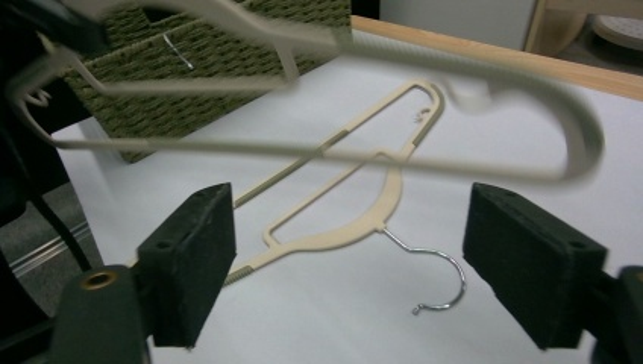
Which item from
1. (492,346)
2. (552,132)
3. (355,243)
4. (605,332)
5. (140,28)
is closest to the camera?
(605,332)

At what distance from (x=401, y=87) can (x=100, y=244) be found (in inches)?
14.84

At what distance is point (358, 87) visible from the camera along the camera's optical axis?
1.455 ft

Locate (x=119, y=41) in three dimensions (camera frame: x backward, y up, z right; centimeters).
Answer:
(-53.9, 23.1, -33.2)

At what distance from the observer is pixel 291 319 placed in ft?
0.759

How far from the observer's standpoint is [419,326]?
215mm

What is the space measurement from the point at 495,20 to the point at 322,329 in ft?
5.045

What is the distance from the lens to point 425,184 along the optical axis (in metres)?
0.302

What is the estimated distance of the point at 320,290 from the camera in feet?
0.799

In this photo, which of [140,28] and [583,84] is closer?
[583,84]

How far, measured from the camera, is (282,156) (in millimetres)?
361

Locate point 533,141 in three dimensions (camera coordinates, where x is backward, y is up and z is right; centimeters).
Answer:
(-31.9, 3.9, 20.7)

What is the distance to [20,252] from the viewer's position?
124.9cm

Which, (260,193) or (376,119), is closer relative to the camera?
(260,193)

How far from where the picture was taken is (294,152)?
1.187 ft

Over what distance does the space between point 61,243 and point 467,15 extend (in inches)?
74.74

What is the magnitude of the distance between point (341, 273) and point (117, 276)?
20.1cm
